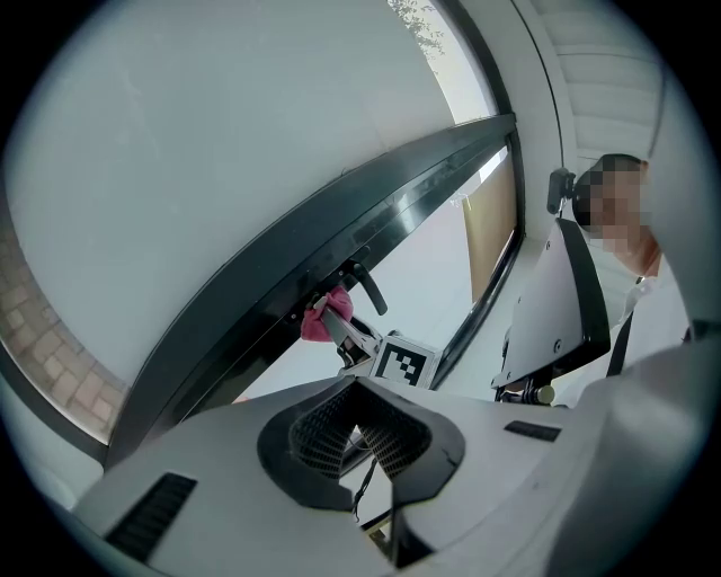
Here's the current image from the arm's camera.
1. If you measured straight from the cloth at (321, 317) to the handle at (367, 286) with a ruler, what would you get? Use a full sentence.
The cloth at (321, 317) and the handle at (367, 286) are 83 millimetres apart.
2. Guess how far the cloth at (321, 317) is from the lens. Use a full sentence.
The camera sees the cloth at (321, 317) at a depth of 250 millimetres.
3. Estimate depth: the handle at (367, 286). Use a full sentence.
The camera is separated from the handle at (367, 286) by 253 millimetres.
